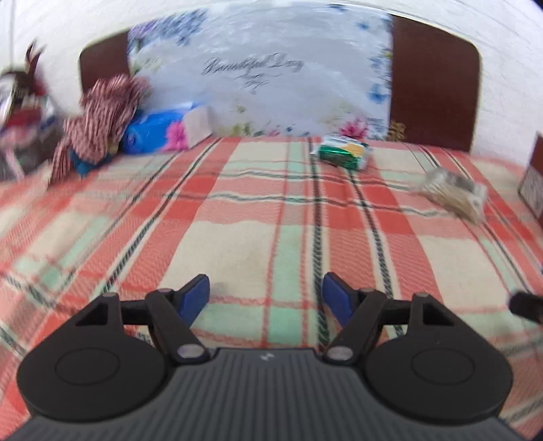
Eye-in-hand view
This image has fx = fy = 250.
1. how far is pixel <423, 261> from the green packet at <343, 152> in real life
A straight line from the green packet at <343, 152> to pixel <423, 261> would be 16.8 centimeters long.
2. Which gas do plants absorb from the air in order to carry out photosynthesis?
Plants absorb carbon dioxide for photosynthesis.
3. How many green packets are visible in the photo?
One green packet.
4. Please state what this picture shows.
The picture shows a striped cloth surface with a few small items on it, viewed from behind the black parts of a gripper.
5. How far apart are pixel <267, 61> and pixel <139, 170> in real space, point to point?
The actual distance between pixel <267, 61> and pixel <139, 170> is close to 26.8 centimeters.
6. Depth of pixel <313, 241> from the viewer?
The estimated depth of pixel <313, 241> from the camera is 19.4 centimeters.
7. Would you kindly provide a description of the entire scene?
A broad surface is covered by a pale cloth with red and green stripes, on which a green-and-white packet and a crinkled, shiny packet are lying. Behind it stands a dark brown panel partly covered by a pale, patterned sheet, with a bunched checked cloth to the left. Black gripper parts occupy the bottom of the view.
